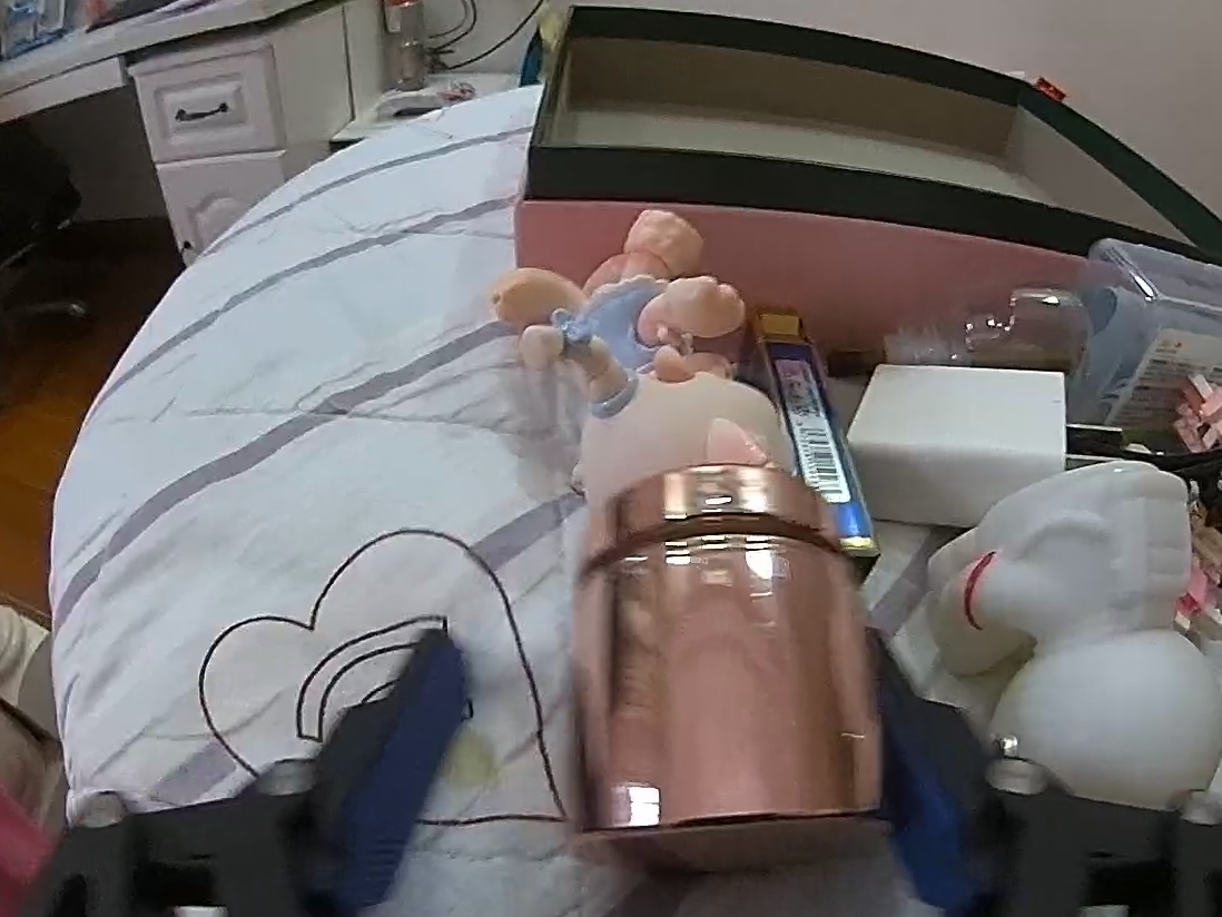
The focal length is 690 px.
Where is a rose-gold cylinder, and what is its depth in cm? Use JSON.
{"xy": [726, 716], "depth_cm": 7.7}
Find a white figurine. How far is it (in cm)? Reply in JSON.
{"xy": [1078, 565], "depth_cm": 9.7}
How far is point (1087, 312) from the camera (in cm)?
16.1
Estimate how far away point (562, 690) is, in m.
0.11
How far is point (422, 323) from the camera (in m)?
0.18
